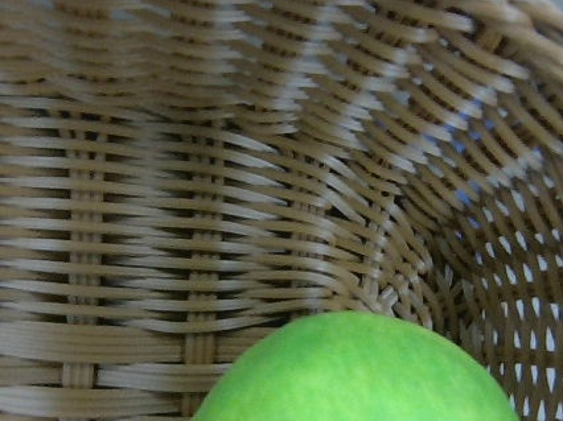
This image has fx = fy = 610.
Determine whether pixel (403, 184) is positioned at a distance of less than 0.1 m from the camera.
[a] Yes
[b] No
b
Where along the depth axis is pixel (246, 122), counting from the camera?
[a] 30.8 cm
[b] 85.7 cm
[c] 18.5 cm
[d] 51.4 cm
c
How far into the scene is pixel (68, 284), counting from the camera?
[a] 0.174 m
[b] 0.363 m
a
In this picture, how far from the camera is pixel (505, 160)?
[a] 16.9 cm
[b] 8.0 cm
a
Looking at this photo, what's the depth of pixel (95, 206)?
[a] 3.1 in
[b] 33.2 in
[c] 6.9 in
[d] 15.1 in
c
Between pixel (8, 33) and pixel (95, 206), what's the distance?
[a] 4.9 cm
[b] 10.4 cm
a
